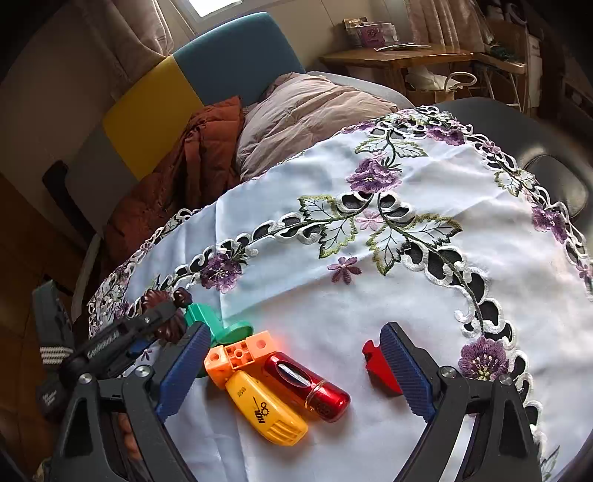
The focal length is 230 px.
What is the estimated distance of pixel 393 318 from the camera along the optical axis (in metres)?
0.160

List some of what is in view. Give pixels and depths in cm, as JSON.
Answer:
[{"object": "yellow toy", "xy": [267, 408], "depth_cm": 13.0}, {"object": "counter", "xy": [426, 297], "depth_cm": 15.6}, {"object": "pinkish quilt", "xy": [308, 119], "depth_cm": 37.9}, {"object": "orange block", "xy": [241, 356], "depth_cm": 16.1}, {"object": "rust-coloured jacket", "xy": [185, 178], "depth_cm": 47.9}]

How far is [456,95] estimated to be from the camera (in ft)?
1.762

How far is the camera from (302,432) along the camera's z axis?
12.3 cm

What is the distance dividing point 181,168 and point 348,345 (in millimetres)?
560

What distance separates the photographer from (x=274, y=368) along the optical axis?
0.502 ft

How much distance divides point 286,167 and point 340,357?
259 mm

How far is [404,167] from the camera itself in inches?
9.05

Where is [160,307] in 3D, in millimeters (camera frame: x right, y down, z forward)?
(-128, 46, 186)

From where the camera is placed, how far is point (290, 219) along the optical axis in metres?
0.253

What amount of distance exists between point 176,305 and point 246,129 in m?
0.459

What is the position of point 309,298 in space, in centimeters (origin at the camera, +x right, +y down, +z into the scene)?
(1.3, 3.4, 19.5)

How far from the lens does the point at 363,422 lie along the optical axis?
0.411ft

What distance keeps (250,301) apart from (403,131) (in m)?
0.306

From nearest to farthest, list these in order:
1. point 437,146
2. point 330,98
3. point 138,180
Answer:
point 437,146, point 330,98, point 138,180

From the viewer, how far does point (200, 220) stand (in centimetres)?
32.3

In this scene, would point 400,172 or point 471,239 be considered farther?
point 400,172
